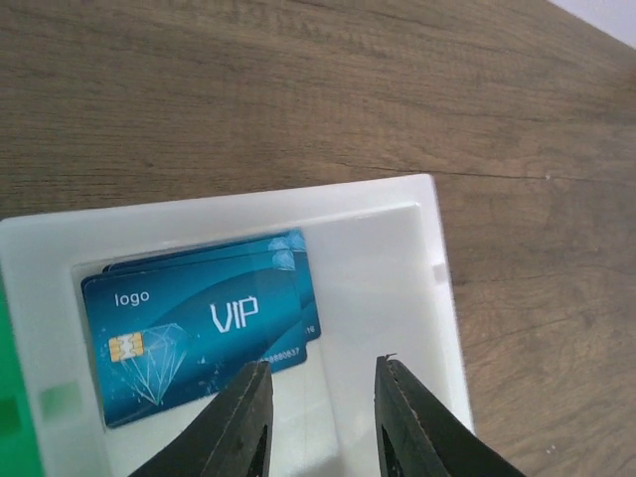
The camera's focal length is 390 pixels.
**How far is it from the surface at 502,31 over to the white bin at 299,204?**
0.299 m

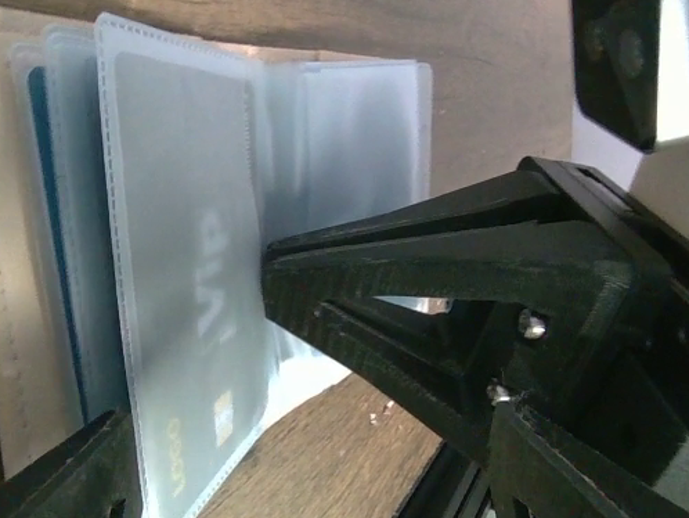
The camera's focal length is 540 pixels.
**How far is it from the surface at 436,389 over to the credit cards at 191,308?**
0.066 m

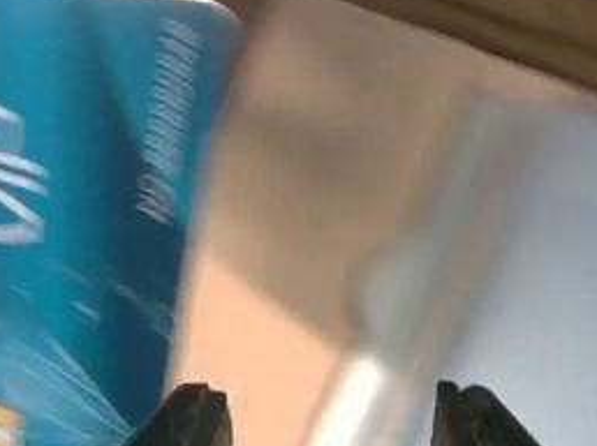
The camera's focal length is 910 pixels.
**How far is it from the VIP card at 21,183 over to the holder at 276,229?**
0.089 m

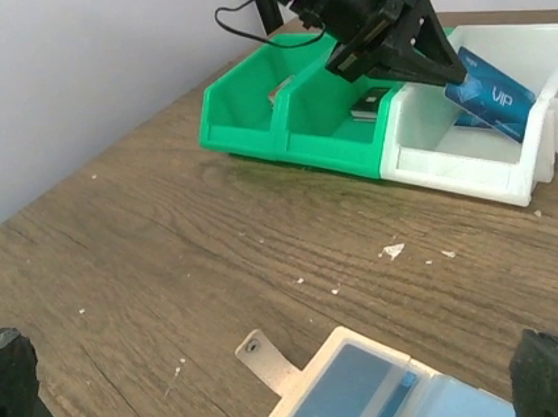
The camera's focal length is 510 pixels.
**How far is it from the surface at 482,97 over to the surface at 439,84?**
0.044 m

